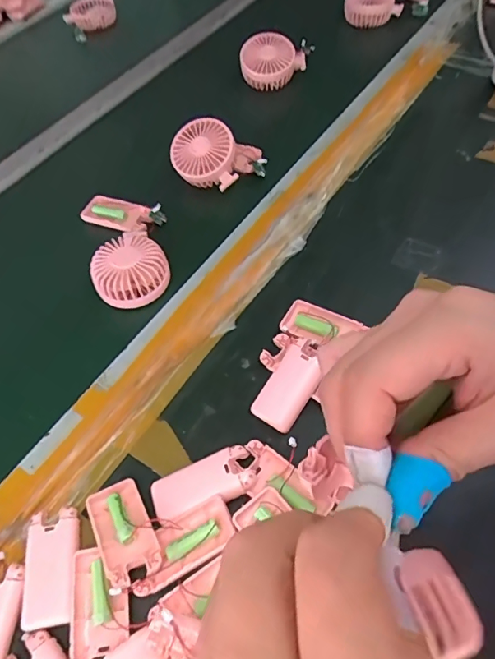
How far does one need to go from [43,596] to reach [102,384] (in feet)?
0.641

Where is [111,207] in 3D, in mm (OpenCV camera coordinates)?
(-183, -164, 644)

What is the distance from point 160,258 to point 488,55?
0.580m

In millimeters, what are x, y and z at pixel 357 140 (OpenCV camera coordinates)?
(156, -269, 682)

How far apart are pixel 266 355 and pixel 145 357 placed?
0.129 m

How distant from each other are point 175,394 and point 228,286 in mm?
140

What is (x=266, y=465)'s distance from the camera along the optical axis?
447 mm

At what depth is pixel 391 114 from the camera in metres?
0.725

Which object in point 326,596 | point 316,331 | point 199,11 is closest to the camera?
point 326,596

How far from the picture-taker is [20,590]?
40.2cm

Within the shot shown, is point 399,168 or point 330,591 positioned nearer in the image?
point 330,591

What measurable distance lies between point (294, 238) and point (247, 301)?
0.113 metres

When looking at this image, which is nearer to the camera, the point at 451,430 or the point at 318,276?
the point at 451,430

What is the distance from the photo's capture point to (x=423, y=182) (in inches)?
26.10

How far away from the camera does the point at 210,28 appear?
3.074ft

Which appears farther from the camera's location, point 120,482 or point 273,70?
point 273,70

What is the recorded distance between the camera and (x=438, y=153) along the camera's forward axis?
659mm

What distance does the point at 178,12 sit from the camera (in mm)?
1128

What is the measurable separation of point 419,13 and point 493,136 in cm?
33.0

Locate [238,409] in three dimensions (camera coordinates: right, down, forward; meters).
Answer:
(-0.010, 0.082, 0.492)

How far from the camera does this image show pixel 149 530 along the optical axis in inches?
16.01

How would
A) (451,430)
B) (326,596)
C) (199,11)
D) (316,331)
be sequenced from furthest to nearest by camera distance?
1. (199,11)
2. (316,331)
3. (451,430)
4. (326,596)

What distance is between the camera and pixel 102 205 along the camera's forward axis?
64.7cm
